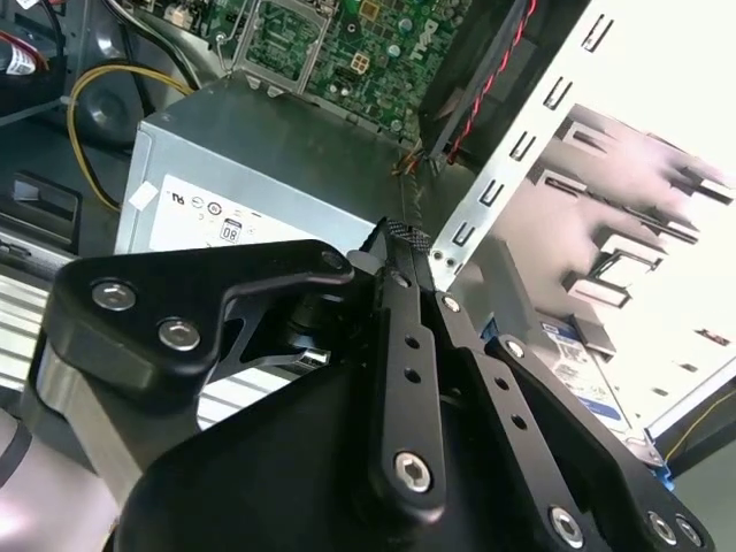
please estimate depth for the spot at pixel (605, 340)
Give it in centimetres. -> 40.6 cm
Who's closer to the camera, the spot at pixel (35, 105) or the spot at pixel (358, 459)? -> the spot at pixel (358, 459)
Tell me the distance from the viewpoint to the spot at pixel (697, 47). Give it in centimetres. -> 30.8 cm
